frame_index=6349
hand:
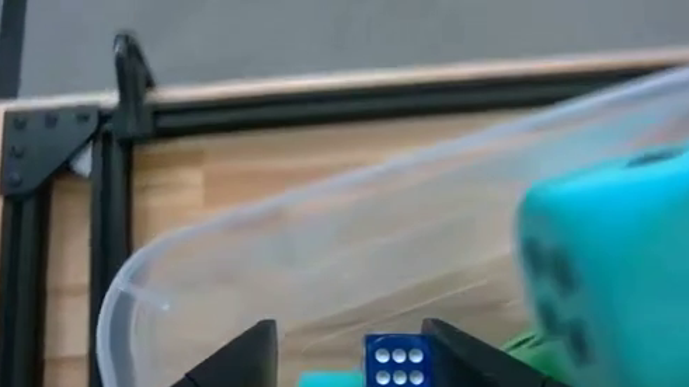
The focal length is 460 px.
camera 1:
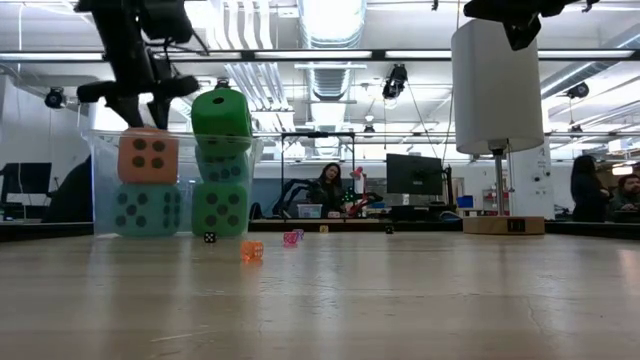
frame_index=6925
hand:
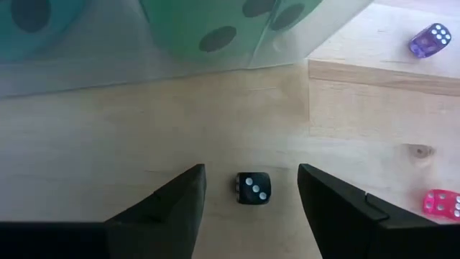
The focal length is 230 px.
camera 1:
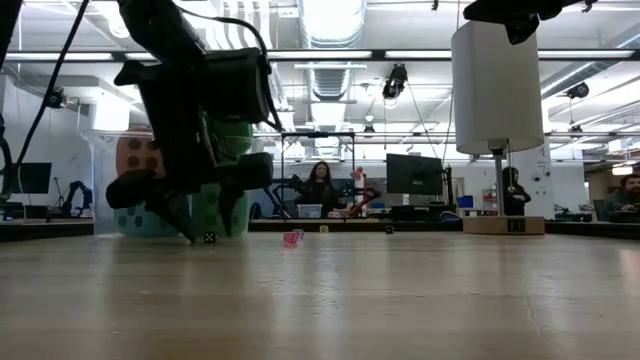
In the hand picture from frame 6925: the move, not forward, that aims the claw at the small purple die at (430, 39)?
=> Correction is 0.103m right and 0.060m up.
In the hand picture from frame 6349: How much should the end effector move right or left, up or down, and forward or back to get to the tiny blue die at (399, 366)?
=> Move 0.009m right, 0.002m down and 0.010m back.
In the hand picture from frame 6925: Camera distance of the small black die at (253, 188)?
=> Around 0.104m.
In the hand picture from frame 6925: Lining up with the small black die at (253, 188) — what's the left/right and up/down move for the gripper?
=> Shift it 0.001m left and 0.004m down.
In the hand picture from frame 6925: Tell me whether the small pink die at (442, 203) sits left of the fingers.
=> No.
